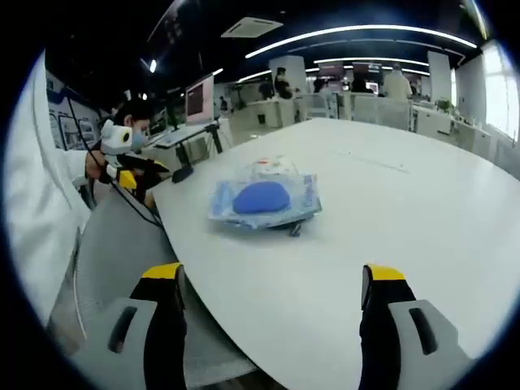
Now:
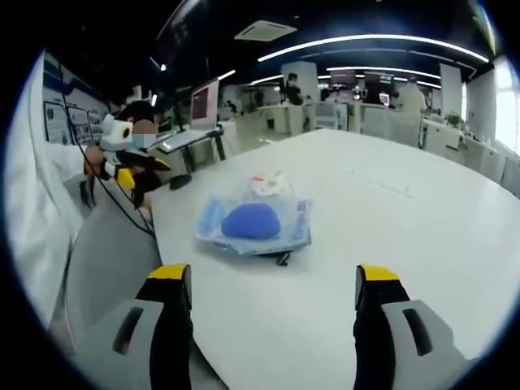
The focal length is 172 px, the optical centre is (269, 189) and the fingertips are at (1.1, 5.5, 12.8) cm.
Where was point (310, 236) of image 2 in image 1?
[320, 203]
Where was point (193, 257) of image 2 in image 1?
[204, 239]
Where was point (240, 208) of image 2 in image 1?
[249, 187]
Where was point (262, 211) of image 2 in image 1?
[270, 187]
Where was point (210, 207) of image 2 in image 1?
[219, 190]
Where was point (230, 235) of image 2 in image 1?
[242, 212]
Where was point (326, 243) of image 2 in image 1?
[332, 213]
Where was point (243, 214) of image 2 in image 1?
[253, 192]
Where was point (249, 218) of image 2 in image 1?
[259, 195]
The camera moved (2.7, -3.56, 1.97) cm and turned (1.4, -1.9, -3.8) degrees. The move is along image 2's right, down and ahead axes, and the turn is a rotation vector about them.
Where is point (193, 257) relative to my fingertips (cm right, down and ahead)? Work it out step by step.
In image 1: (204, 239)
Lens distortion: too large to triangulate
Depth by eye ≈ 30.0 cm
Right of the camera ≈ -15.0 cm
Down from the camera ≈ 13.6 cm
From the fingertips = (right, down, depth) - fingertips = (-15.0, 13.6, 30.0) - (1.1, 5.5, 12.8) = (-16.1, 8.1, 17.2) cm
If I closed now, would that point be between the fingertips? no
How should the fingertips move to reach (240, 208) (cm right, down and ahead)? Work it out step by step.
In image 1: (249, 187)
Lens distortion: small
Corrected for the turn = (249, 187) rotated by (-1.4, 1.9, 3.8) degrees = (255, 190)
Disparity in y = 190 - 208 = -18 px
Pixels from centre = 190 - 189 = 1 px
Depth = (focal length * move down - pixels from centre * move ahead) / disparity = (172 * (-3.56) - 1 * 1.97) / (-18) = (-612.32 - 1.97) / (-18) = -614.29 / (-18) = 34.1 cm
Right of the camera ≈ -5.6 cm
Down from the camera ≈ 3.7 cm
From the fingertips = (right, down, depth) - fingertips = (-5.6, 3.7, 34.1) - (1.1, 5.5, 12.8) = (-6.7, -1.8, 21.3) cm
If I closed now, would that point be between the fingertips? no
